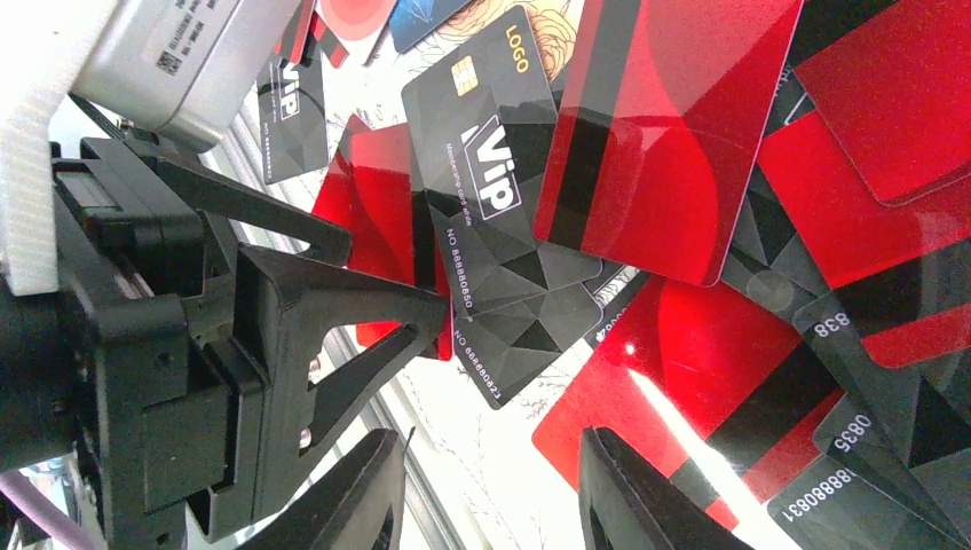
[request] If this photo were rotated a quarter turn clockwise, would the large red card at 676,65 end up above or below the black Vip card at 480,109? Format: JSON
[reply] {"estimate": "below"}
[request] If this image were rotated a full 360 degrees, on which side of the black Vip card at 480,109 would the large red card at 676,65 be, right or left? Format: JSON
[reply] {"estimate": "right"}
